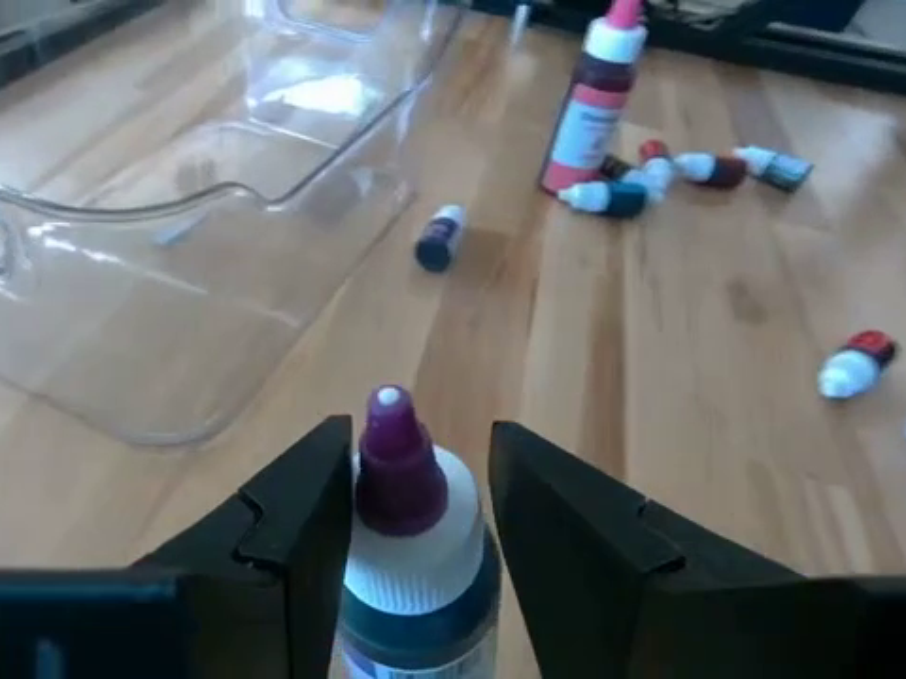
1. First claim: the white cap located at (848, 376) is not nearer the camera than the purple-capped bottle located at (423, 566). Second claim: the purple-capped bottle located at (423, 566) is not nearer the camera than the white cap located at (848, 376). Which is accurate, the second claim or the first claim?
the first claim
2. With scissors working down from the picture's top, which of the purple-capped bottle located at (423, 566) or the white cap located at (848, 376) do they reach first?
the white cap
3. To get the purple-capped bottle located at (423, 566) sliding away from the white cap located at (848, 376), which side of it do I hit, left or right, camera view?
right
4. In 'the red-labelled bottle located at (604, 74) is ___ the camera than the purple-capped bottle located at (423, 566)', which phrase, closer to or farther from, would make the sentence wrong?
closer to
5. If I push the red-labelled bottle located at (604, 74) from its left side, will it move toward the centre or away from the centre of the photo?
away from the centre
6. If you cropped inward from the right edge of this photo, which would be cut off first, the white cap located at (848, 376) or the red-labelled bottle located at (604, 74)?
the white cap
